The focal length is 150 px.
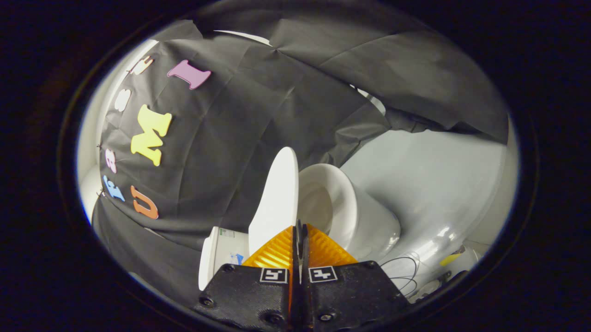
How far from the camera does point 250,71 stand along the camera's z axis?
26.18 inches

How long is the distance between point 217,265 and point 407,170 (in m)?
0.856

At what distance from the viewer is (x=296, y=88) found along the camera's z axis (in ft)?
2.555

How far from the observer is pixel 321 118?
3.013 feet

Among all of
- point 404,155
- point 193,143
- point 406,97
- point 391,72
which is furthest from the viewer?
point 193,143

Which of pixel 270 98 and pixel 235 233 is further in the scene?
pixel 270 98

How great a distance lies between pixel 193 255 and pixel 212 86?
1690 millimetres

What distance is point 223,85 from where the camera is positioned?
0.678 meters

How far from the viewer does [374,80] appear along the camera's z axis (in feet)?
1.494

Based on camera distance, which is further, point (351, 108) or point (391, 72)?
point (351, 108)

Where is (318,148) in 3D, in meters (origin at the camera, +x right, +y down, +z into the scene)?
(0.140, -0.166, 1.086)

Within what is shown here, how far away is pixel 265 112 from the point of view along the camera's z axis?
863mm

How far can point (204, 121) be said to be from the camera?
2.381 feet

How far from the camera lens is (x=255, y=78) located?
71.2 cm

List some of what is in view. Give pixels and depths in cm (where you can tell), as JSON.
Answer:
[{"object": "toilet lid", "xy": [277, 196]}, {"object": "toilet bowl", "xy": [351, 212]}, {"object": "pale glossy floor", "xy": [433, 184]}, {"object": "white cistern", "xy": [217, 255], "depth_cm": 38.9}]

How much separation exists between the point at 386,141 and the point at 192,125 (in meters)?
1.156

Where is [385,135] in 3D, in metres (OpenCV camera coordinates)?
(0.505, -0.219, 0.750)

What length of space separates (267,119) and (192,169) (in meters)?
0.626
